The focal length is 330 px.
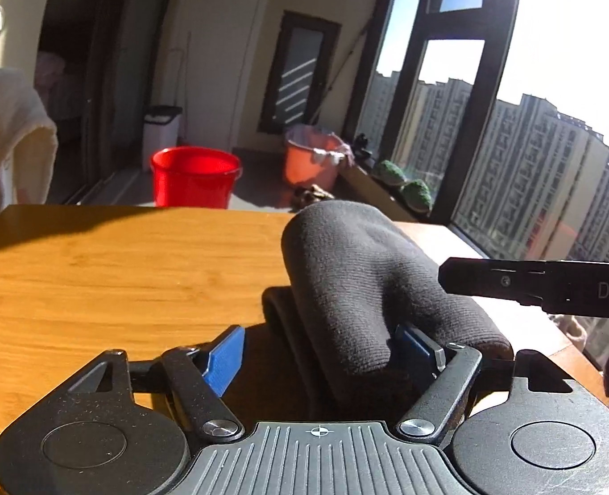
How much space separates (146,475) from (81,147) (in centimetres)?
176.2

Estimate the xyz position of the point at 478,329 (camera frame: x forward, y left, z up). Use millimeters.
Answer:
(132, -77, -36)

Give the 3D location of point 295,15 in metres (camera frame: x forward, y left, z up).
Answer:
(2.019, 0.084, 1.684)

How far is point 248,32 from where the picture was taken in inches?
78.63

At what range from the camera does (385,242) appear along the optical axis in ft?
0.63

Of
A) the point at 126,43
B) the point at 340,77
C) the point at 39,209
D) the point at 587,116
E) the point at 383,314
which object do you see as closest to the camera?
the point at 383,314

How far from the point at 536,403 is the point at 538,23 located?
148.3 cm

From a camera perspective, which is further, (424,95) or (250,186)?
(250,186)

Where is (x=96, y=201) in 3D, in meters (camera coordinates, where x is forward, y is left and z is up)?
(1.370, 0.994, 0.221)

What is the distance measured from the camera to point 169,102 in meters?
2.07

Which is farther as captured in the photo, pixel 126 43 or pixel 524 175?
pixel 126 43

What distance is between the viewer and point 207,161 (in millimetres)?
1302

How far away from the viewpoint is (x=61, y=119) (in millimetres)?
1625

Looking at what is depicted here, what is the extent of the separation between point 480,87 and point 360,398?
4.699 feet

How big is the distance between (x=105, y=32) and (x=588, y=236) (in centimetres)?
210.3

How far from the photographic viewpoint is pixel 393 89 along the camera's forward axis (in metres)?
2.05

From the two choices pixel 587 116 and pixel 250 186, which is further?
pixel 250 186

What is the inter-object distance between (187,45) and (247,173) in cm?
104.9

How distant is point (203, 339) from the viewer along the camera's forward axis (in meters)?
0.20

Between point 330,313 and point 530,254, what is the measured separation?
3.954ft

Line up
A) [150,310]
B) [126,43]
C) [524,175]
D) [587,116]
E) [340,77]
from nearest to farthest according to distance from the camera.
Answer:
[150,310], [587,116], [524,175], [126,43], [340,77]

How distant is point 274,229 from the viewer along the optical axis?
0.35 metres

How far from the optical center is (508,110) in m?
1.08
